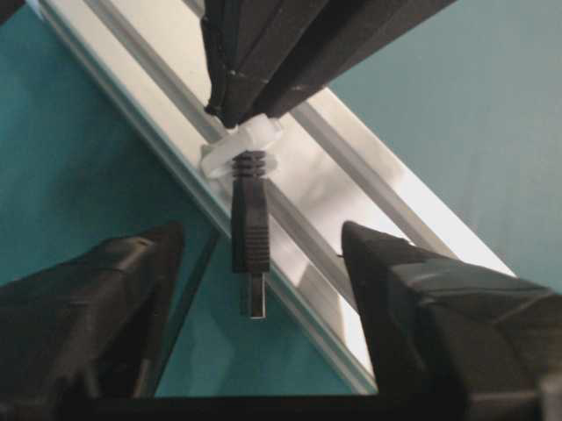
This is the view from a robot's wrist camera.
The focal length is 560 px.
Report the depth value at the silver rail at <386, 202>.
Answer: ~17.6cm
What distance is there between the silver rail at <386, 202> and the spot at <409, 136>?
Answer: ~5.3cm
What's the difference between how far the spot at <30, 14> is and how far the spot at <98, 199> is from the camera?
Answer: ~3.4cm
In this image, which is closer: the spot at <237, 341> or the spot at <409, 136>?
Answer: the spot at <237, 341>
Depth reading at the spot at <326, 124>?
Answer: ~18.5cm
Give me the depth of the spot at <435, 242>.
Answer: ~17.0cm
